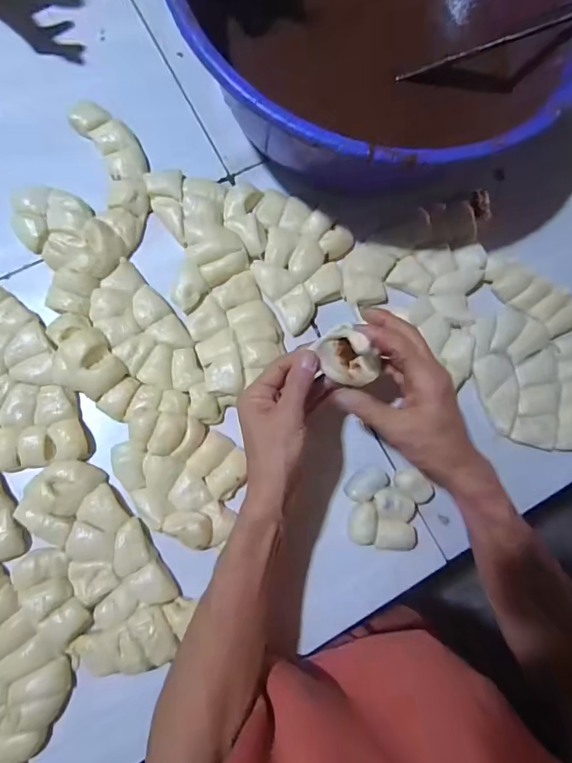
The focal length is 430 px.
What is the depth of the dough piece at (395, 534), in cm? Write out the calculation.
Endpoints: (374, 539), (417, 539)
Real size ≈ 4.4 cm
Apparent size = 417 - 374 = 43 px
Distance from the camera = focal length · real size / apparent size = 430 · 4.4 / 43 = 44.0 cm
